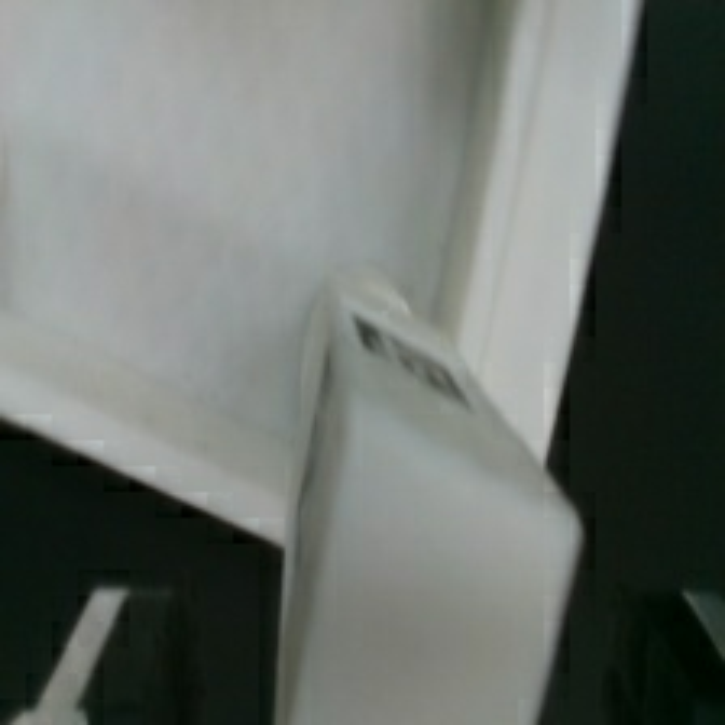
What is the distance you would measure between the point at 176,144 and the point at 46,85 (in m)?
0.033

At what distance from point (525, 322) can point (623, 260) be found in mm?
49

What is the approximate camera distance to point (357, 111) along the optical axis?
14.2cm

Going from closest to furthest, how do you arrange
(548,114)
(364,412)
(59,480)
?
1. (364,412)
2. (548,114)
3. (59,480)

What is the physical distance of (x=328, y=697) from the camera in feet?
0.206

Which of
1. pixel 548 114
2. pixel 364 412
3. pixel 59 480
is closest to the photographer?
pixel 364 412

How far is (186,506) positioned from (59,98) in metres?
0.071

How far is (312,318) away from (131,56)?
0.061m

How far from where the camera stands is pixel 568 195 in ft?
0.404

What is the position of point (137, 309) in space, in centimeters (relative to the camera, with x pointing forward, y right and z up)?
(14.3, -6.4, 0.7)

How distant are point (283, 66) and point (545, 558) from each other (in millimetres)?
106

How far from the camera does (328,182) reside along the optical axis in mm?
144

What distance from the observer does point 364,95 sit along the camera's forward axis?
0.465 feet

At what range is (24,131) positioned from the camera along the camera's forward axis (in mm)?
135

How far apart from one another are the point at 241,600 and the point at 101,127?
0.280ft

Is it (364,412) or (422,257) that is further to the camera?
(422,257)

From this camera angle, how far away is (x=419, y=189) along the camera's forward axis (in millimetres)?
146

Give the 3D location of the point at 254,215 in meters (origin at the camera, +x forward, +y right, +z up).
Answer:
(0.143, -0.032, 0.022)

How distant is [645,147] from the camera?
152 mm

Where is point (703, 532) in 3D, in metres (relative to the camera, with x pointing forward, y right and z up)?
(0.171, 0.112, -0.033)

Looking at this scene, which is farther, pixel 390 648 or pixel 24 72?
pixel 24 72

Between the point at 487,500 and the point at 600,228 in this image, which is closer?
the point at 487,500

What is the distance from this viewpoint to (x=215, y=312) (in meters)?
0.145
